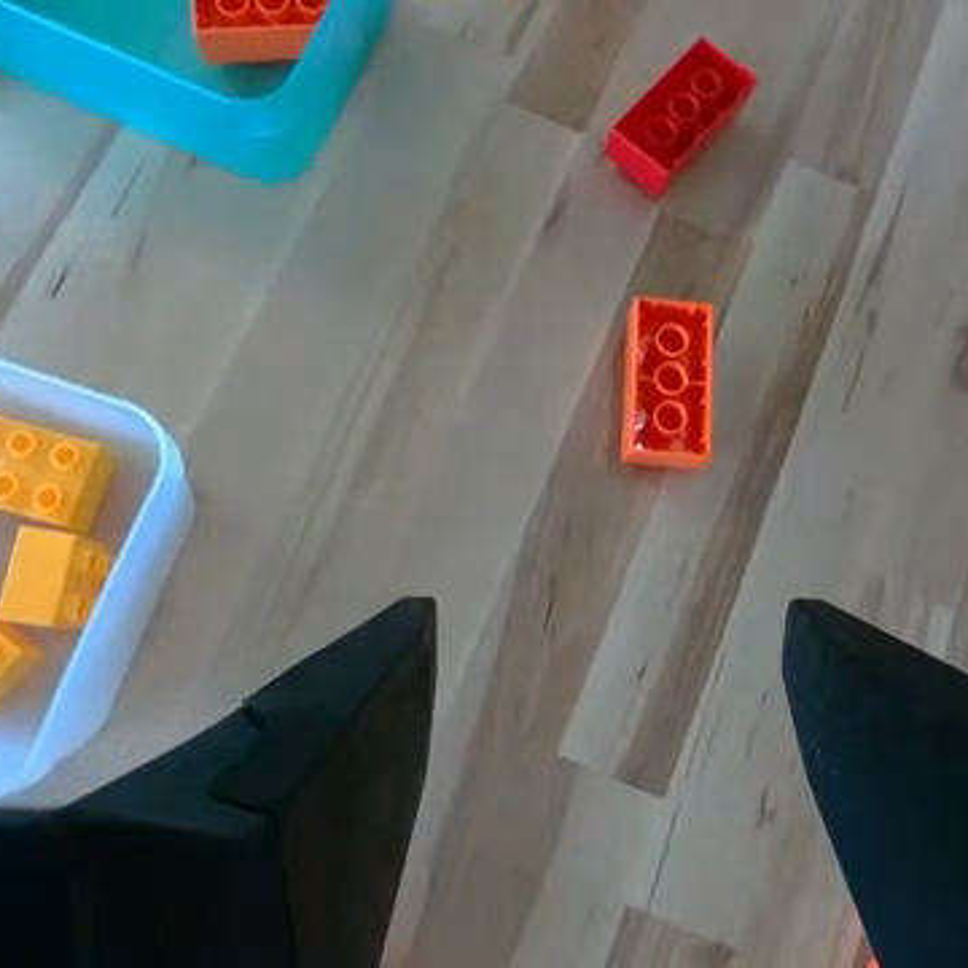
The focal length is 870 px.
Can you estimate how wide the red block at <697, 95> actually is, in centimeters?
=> Approximately 3.3 cm.
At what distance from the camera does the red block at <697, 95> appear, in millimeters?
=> Close to 373 mm.
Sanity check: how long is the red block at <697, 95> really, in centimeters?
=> It comes to about 7.0 cm.
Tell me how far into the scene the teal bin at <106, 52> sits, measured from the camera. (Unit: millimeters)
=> I'd say 303 mm.
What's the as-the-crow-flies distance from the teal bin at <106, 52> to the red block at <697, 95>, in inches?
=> Approximately 9.1 in.
